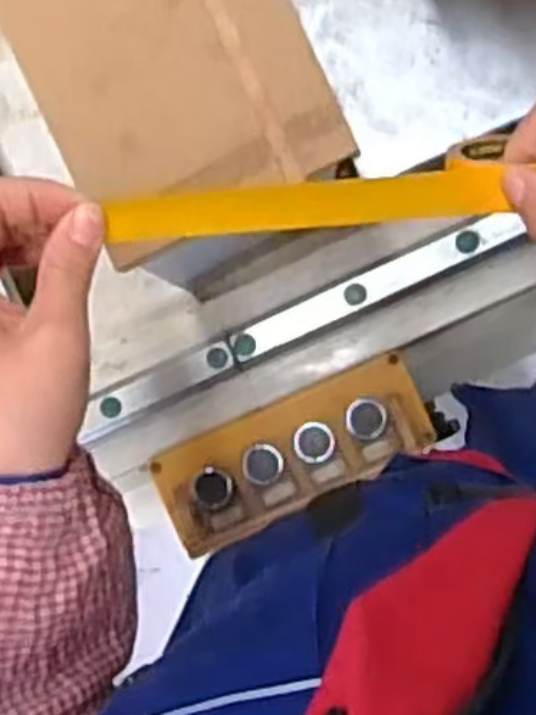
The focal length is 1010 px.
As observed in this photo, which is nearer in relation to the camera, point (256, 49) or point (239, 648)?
point (239, 648)

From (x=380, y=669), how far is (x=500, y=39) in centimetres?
47.4

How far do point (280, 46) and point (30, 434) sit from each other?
0.876 feet

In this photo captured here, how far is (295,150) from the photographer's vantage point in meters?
0.520

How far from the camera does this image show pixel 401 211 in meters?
0.391

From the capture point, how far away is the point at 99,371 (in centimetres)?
71.7

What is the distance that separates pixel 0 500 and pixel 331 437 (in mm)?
363

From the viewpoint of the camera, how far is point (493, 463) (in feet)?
1.751

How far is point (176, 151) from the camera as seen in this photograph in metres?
0.523

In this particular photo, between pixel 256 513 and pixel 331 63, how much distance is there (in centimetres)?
29.6

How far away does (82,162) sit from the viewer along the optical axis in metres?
0.526

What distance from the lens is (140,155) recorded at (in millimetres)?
524

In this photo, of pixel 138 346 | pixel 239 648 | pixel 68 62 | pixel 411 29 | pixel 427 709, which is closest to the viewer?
pixel 427 709

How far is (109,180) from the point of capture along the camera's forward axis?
1.726 ft

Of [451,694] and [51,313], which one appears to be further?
[51,313]

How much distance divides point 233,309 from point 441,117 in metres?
0.186

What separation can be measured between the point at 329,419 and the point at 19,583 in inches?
14.63

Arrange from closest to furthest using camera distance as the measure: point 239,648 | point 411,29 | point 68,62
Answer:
point 239,648, point 68,62, point 411,29

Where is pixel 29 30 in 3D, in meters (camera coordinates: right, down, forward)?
(-0.118, -0.161, 0.523)

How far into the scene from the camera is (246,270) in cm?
76.2

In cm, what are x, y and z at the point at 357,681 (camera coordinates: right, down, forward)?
(2.4, 8.7, 26.4)

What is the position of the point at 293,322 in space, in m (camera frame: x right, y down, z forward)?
(0.017, -0.023, 0.681)

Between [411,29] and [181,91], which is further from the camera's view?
[411,29]
